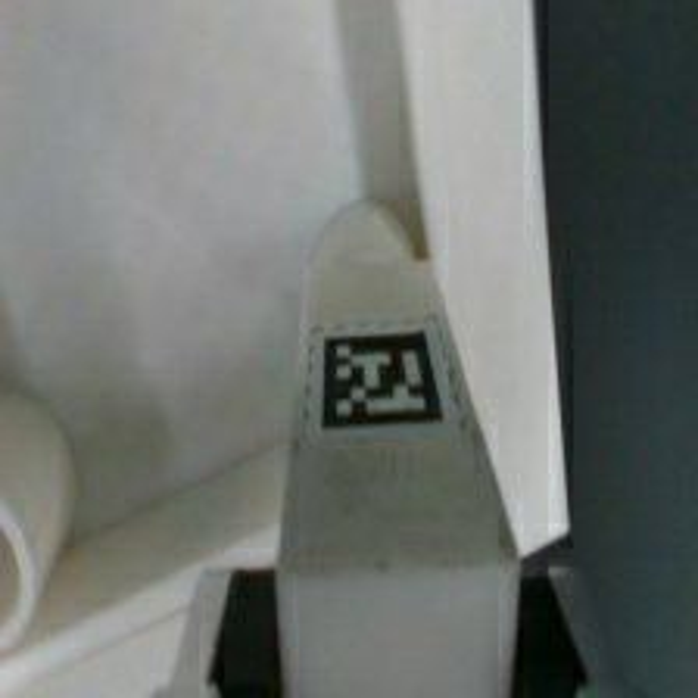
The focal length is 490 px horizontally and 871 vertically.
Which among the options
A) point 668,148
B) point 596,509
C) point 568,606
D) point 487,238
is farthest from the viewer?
point 596,509

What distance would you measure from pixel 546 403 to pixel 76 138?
0.133 meters

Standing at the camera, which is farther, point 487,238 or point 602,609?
point 602,609

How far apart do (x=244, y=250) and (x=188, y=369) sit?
2.9 cm

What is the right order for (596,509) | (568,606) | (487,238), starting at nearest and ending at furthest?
1. (568,606)
2. (487,238)
3. (596,509)

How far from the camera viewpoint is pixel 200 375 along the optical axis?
6.04 inches

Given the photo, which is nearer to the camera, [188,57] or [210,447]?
[188,57]

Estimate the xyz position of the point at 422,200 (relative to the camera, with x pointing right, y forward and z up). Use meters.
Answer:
(0.016, 0.117, 0.019)

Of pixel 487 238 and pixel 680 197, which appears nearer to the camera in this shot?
pixel 487 238

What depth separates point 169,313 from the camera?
0.487 ft

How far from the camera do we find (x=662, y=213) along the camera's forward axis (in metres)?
0.146

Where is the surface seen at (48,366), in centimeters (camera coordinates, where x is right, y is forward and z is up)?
(-9.4, 15.2, -0.4)

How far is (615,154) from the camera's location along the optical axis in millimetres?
141

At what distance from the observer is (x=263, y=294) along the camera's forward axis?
0.147m

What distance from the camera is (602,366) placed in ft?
0.515

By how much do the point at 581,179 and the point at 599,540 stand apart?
2.94 inches

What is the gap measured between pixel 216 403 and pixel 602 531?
13.3 cm

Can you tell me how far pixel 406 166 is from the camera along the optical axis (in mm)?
139

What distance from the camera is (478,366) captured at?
126 millimetres

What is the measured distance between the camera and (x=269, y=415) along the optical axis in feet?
0.514

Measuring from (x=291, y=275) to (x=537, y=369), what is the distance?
0.230 ft

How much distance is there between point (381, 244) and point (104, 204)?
0.259 feet

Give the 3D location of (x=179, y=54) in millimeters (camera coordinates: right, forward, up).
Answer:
(-47, 132, 43)
